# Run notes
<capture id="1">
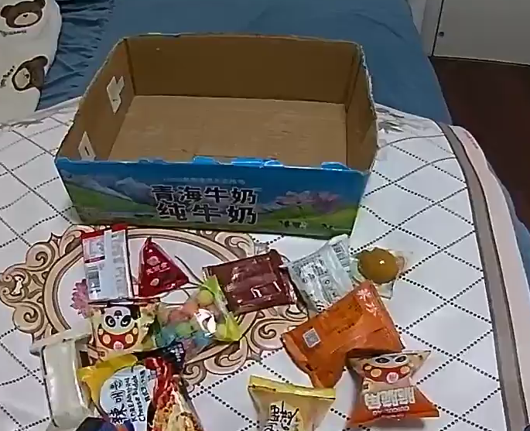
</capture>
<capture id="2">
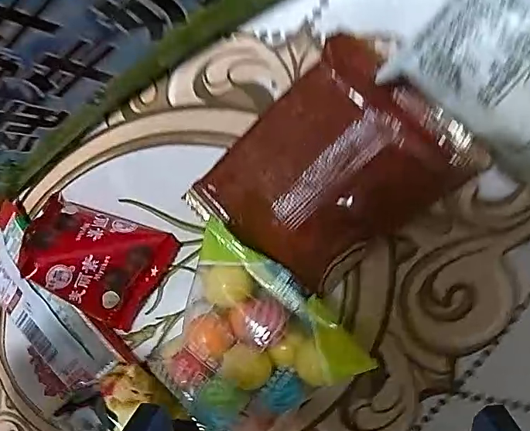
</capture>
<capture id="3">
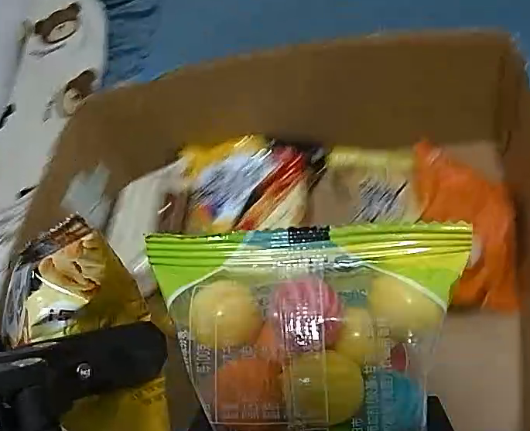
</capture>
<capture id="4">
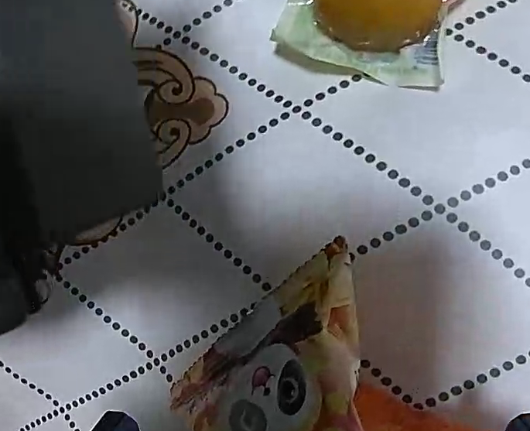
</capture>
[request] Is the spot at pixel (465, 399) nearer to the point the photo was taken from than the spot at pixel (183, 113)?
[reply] Yes
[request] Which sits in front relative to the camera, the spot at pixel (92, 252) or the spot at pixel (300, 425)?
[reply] spot at pixel (300, 425)
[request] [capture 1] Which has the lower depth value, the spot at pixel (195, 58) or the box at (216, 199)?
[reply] box at (216, 199)
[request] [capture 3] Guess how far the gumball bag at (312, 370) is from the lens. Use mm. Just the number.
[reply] 104
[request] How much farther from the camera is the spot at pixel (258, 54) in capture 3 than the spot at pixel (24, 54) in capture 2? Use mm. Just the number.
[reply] 192
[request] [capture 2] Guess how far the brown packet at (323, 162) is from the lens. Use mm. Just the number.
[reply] 150
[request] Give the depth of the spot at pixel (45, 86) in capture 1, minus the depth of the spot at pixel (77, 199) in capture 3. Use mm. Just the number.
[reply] 1086
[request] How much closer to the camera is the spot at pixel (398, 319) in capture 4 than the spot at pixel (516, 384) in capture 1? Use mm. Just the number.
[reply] 276
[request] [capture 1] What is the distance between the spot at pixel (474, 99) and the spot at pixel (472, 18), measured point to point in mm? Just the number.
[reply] 414
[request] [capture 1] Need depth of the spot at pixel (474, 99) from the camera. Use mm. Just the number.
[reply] 1925
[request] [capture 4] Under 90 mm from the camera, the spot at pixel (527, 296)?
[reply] No
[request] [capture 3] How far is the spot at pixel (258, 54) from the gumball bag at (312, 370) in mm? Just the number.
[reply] 271
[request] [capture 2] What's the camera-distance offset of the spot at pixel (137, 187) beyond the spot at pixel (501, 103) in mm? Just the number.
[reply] 65
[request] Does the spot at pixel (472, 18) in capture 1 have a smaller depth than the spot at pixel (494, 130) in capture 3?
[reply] No
